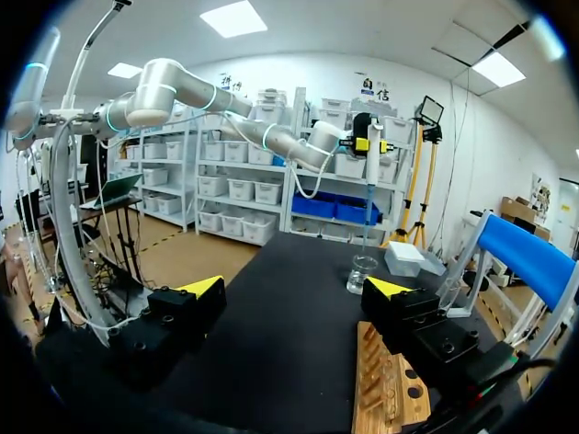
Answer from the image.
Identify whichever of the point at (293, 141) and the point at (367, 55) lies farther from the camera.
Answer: the point at (367, 55)
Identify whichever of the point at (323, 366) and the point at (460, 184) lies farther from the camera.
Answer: the point at (460, 184)
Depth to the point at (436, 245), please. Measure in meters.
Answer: 2.10m
